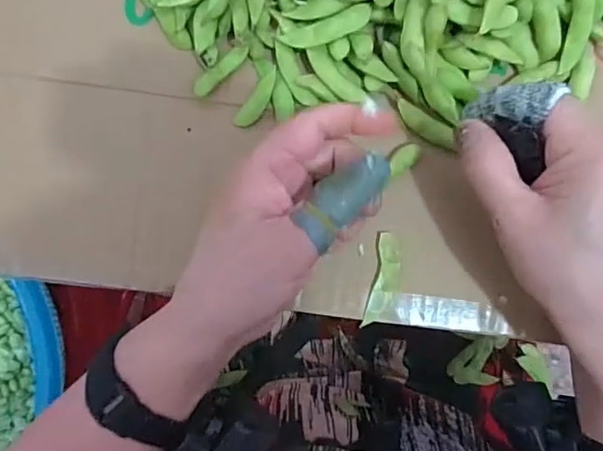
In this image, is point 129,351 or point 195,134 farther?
point 195,134

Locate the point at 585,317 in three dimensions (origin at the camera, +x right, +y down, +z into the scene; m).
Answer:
(0.129, 0.042, 0.234)

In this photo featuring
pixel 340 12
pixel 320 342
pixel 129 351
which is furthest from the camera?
pixel 320 342

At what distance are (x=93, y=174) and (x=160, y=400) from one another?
13.9cm

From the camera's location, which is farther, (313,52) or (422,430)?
(422,430)

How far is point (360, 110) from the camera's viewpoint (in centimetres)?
25.3

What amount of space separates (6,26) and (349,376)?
1.284 ft

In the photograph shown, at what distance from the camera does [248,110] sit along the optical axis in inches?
12.08

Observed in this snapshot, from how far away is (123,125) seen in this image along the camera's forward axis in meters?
0.309

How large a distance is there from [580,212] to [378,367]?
35.2cm

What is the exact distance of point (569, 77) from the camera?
30.3 centimetres

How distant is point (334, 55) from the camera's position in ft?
0.982

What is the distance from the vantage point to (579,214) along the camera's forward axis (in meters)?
0.224

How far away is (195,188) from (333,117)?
10.4 cm

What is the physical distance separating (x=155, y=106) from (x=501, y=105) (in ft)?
0.630

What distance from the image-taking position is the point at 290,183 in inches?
9.93

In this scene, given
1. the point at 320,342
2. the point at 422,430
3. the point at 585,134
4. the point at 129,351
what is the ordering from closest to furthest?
the point at 585,134
the point at 129,351
the point at 422,430
the point at 320,342

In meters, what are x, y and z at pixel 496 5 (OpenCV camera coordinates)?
(0.100, -0.113, 0.269)

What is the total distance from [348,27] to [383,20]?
0.067 feet

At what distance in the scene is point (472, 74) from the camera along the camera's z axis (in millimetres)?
306

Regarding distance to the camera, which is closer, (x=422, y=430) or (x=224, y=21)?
(x=224, y=21)

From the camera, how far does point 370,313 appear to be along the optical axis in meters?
0.301

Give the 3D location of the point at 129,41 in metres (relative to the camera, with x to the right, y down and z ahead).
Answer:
(-0.101, -0.109, 0.309)
